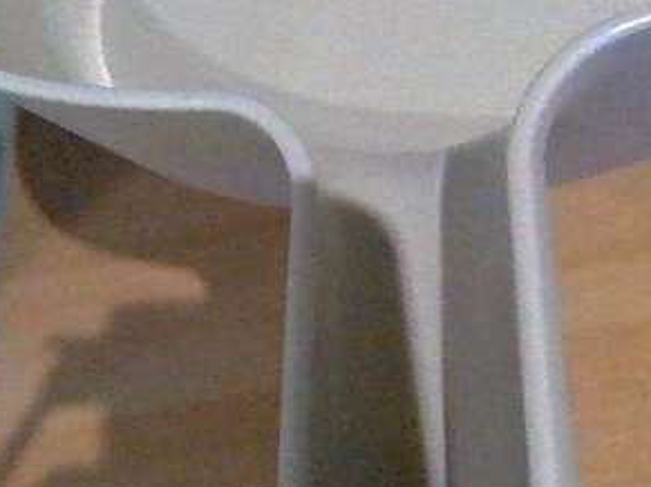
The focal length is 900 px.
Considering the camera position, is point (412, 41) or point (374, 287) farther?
point (412, 41)

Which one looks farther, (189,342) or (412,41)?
(189,342)

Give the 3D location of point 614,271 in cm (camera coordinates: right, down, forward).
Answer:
(8.8, 0.9, 27.4)

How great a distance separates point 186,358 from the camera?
0.915 ft

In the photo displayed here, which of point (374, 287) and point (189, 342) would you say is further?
point (189, 342)

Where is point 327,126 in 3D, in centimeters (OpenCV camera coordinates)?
(0.0, -2.3, 18.0)

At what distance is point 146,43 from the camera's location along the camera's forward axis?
20.2cm

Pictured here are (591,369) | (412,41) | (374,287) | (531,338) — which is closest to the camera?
(531,338)

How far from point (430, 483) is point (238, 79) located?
118 mm

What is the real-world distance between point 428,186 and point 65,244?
0.232m

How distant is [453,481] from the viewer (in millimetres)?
92

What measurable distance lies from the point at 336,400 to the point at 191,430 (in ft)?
0.601

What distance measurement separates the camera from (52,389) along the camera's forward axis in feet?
0.925

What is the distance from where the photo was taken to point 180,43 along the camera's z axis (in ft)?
0.654

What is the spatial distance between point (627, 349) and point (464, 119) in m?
0.117

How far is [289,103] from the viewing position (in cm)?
18.6

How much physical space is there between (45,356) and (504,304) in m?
0.234

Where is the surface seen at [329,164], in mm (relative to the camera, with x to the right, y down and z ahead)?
(1, -9, 105)

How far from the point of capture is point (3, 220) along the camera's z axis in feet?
1.078

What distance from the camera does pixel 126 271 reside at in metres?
0.304

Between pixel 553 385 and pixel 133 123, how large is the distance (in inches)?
2.47

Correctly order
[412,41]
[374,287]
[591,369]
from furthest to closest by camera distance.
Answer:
[591,369] > [412,41] > [374,287]

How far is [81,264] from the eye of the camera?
1.014 ft
